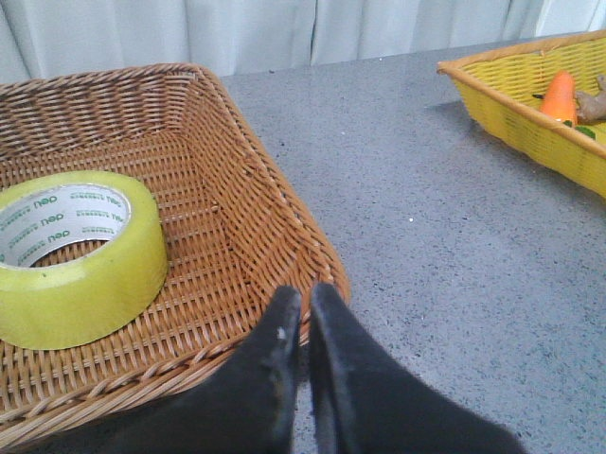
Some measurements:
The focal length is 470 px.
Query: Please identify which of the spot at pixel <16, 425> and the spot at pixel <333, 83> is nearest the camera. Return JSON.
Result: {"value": "spot at pixel <16, 425>"}
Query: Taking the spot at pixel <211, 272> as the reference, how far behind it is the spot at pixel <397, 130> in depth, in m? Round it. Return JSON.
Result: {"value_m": 0.19}
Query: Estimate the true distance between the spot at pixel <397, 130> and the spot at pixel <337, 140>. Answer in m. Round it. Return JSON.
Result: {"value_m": 0.07}
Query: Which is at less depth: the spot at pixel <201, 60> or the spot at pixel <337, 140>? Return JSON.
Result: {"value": "spot at pixel <337, 140>"}
